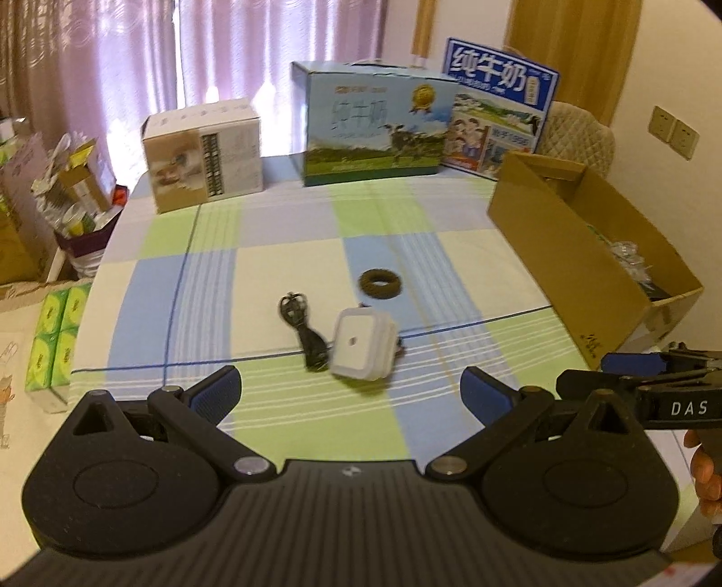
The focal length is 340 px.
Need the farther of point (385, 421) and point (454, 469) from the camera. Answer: point (385, 421)
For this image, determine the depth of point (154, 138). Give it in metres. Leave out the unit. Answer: 0.386
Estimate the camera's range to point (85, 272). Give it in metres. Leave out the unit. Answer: 0.834
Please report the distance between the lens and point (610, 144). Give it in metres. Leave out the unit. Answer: 0.726
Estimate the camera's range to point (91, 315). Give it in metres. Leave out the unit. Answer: 0.328
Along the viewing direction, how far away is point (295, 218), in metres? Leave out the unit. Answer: 0.490
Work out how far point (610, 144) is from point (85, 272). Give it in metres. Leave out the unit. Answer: 1.688
